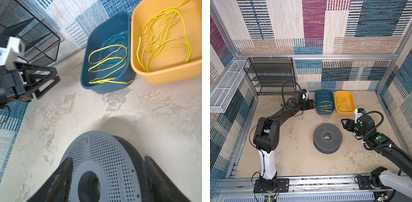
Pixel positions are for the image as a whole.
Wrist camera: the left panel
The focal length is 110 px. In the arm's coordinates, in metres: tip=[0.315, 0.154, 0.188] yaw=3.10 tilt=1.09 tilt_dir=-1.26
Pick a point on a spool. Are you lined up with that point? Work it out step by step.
Spool: at (108, 157)
Going straight down, the gripper lands at: (155, 166)
Gap right in the image ≈ -0.067 m
Gap up in the image ≈ 0.014 m
Image right, in the arm's axes = (cos(yaw), sin(yaw)) = (cos(3.10), sin(3.10)) = (-0.999, 0.042)
Image up, in the arm's axes = (-sin(yaw), cos(yaw)) = (-0.042, -0.999)
Move = gap right · image right + gap up · image up = -0.067 · (-0.999, 0.042) + 0.014 · (-0.042, -0.999) = (0.066, -0.017) m
Goal = tip + move = (0.315, 0.154) + (0.066, -0.017) = (0.381, 0.137) m
Distance to move = √(0.066² + (-0.017)²) = 0.068 m
Lined up (within 0.02 m)? 0.068 ≥ 0.02, so no
